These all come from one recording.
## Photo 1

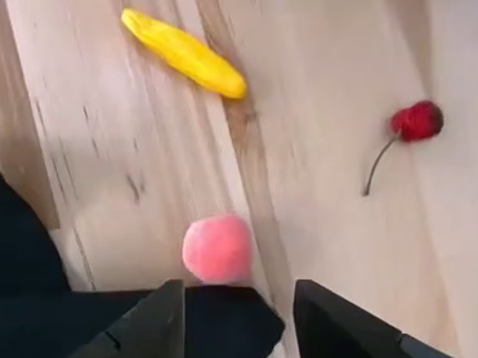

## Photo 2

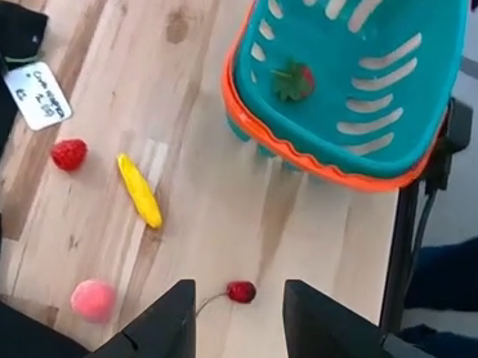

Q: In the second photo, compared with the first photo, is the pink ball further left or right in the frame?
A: left
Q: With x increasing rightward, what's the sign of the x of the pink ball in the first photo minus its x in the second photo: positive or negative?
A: positive
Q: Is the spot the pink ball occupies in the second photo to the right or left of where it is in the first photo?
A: left
